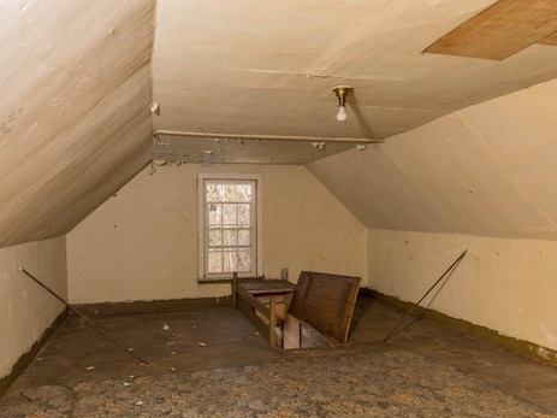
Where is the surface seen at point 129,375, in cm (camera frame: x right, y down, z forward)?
(-123, 137, 349)

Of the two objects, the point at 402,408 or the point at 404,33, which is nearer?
the point at 404,33

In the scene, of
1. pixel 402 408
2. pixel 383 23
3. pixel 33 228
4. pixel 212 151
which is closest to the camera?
pixel 383 23

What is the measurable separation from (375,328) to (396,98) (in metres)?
2.98

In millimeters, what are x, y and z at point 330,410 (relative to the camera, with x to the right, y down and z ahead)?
(343, 1338, 2834)

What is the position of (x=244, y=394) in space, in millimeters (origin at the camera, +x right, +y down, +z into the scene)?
(-246, 1351, 3093)

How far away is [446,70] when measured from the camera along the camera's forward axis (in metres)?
2.54

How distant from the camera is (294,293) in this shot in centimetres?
542

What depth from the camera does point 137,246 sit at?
5999 mm

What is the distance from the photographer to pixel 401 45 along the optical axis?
7.10ft

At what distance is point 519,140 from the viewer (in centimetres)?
323

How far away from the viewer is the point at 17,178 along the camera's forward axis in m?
2.19

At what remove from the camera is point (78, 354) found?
406 centimetres

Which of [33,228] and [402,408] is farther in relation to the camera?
[33,228]

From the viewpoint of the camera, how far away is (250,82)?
268 centimetres

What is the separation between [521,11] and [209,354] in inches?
138

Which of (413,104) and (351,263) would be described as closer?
(413,104)

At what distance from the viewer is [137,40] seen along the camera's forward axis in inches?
74.0

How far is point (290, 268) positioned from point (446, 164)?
3143 millimetres

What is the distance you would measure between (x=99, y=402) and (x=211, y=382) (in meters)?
0.82

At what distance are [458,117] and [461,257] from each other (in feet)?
6.62

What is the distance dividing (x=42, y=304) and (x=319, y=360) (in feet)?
9.26

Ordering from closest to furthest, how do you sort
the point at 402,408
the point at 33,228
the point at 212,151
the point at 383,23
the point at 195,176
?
1. the point at 383,23
2. the point at 402,408
3. the point at 33,228
4. the point at 212,151
5. the point at 195,176
